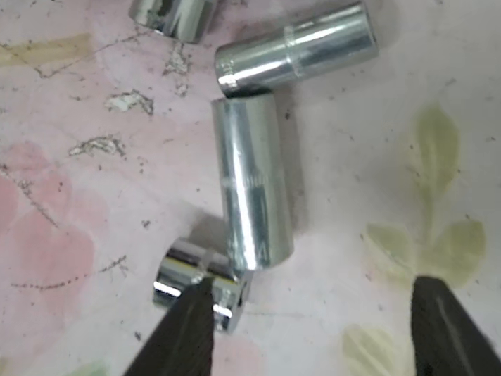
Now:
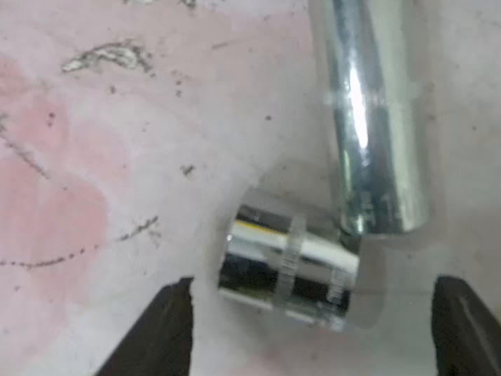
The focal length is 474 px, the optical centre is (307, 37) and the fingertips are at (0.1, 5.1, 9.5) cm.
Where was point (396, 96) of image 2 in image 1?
[266, 181]
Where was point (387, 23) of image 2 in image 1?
[259, 135]
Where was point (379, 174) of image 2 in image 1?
[256, 230]
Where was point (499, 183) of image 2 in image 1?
[347, 238]
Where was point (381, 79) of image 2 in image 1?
[257, 170]
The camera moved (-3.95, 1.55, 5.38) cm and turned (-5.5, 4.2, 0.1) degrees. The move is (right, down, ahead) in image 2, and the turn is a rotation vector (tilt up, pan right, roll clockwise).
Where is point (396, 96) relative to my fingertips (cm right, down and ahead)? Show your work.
Match in image 1: (266, 181)
Lens distortion: small
Without the rotation = (266, 181) rotated by (5.5, -4.2, -0.1) degrees = (232, 134)
Disparity in x = 232 − 396 = -164 px
Pixels from centre = 232 − 307 = -75 px
Depth = (focal length × move right − pixels from centre × move ahead) / disparity = (474 × (-3.95) − (-75) × 5.38) / (-164) = (-1872.3 − (-403.5)) / (-164) = -1468.8 / (-164) = 9.0 cm
Right of the camera = (x − centre x) × depth / focal length = (396 − 307) × 9.0 / 474 = 1.7 cm
Down from the camera = (y − centre y) × depth / focal length = (96 − 37) × 9.0 / 474 = 1.1 cm
From the fingertips = (right, down, depth) − fingertips = (1.7, 1.1, 9.0) − (0.1, 5.1, 9.5) = (1.6, -4.0, -0.5) cm
Between the fingers? no
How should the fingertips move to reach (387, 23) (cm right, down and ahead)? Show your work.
Match in image 1: (259, 135)
Lens distortion: small
Without the rotation = (259, 135) rotated by (5.5, -4.2, -0.1) degrees = (225, 89)
Disparity in x = 225 − 387 = -162 px
Pixels from centre = 225 − 307 = -82 px
Depth = (focal length × move right − pixels from centre × move ahead) / disparity = (474 × (-3.95) − (-82) × 5.38) / (-162) = (-1872.3 − (-441.16)) / (-162) = -1431.14 / (-162) = 8.8 cm
Right of the camera = (x − centre x) × depth / focal length = (387 − 307) × 8.8 / 474 = 1.5 cm
Down from the camera = (y − centre y) × depth / focal length = (23 − 37) × 8.8 / 474 = -0.3 cm
From the fingertips = (right, down, depth) − fingertips = (1.5, -0.3, 8.8) − (0.1, 5.1, 9.5) = (1.4, -5.4, -0.7) cm
Between the fingers? no
